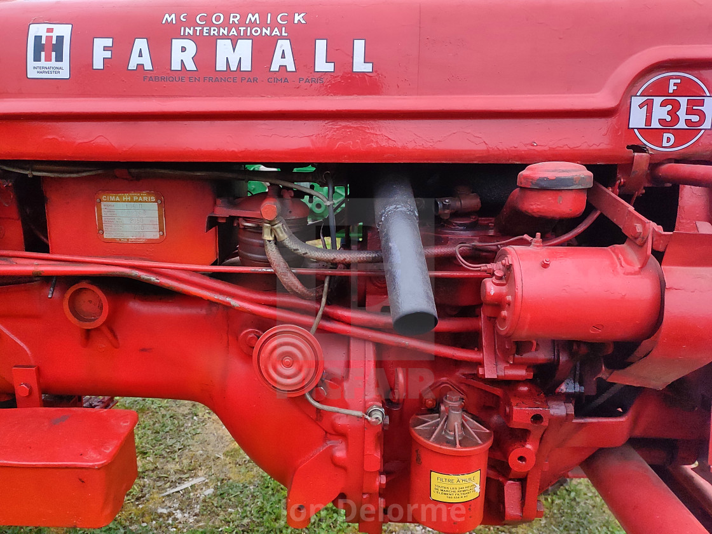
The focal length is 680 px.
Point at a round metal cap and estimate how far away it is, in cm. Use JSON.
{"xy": [555, 176], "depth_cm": 79.9}
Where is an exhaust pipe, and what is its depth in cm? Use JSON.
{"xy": [403, 257], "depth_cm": 78.2}
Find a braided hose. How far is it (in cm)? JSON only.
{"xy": [288, 273], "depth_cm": 93.7}
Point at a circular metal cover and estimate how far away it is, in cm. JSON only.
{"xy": [288, 360], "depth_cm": 92.1}
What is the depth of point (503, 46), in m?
0.88
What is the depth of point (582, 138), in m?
0.89
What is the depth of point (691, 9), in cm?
86.2
